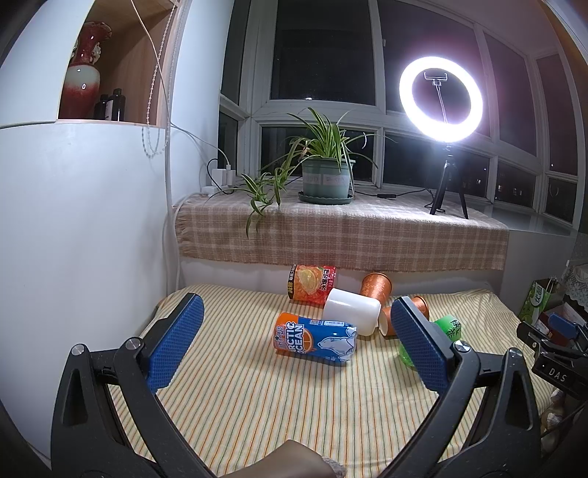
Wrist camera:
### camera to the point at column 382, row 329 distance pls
~37.3 centimetres

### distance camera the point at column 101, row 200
~28.4 centimetres

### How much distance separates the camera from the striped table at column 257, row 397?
~24.8 centimetres

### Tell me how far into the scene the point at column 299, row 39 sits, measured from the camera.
~96.9 centimetres

